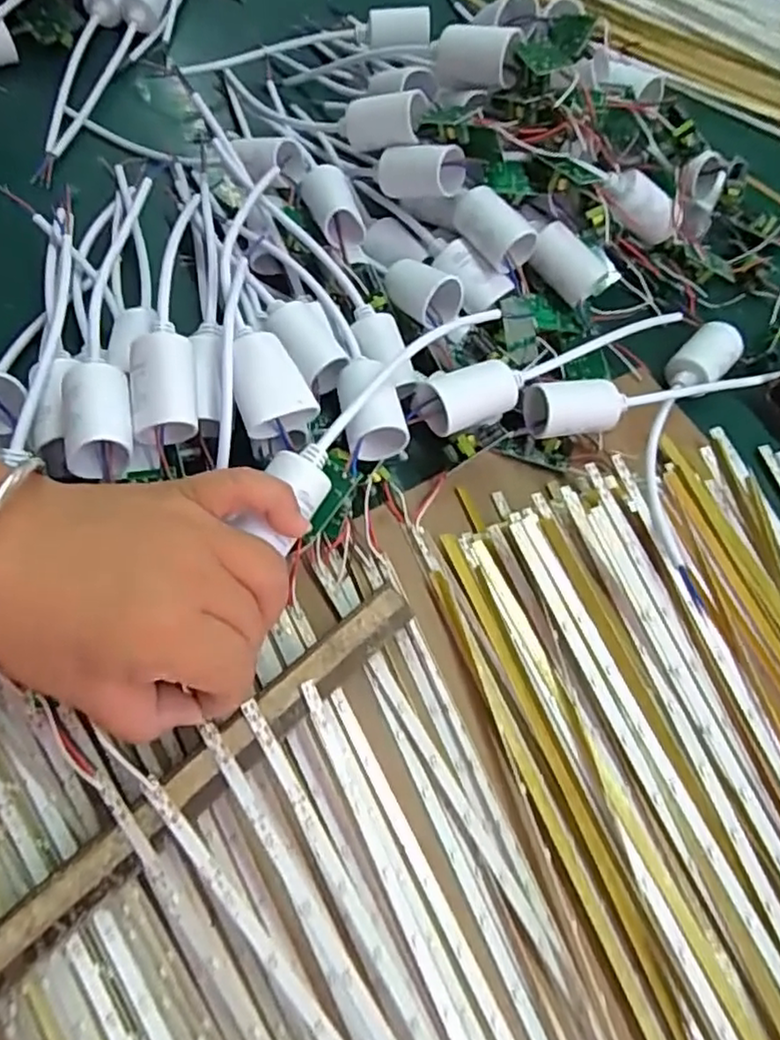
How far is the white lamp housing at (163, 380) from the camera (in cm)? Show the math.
Endpoints: (158, 327), (168, 445)
Real size ≈ 5.2 cm
Size in the image = √((168 − 158)² + (445 − 327)²) = 118 px
Focal length ≈ 660 px
Depth = focal length × real size ÷ size in the image = 660 × 5.2 ÷ 118 = 29.1 cm
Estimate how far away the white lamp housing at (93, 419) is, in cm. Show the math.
Endpoints: (95, 359), (99, 480)
Real size ≈ 5.2 cm
Size in the image = √((99 − 95)² + (480 − 359)²) = 121 px
Depth = focal length × real size ÷ size in the image = 660 × 5.2 ÷ 121 = 28.4 cm
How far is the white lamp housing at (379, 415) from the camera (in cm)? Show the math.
Endpoints: (358, 356), (380, 462)
Real size ≈ 5.2 cm
Size in the image = √((380 − 358)² + (462 − 356)²) = 108 px
Depth = focal length × real size ÷ size in the image = 660 × 5.2 ÷ 108 = 31.8 cm
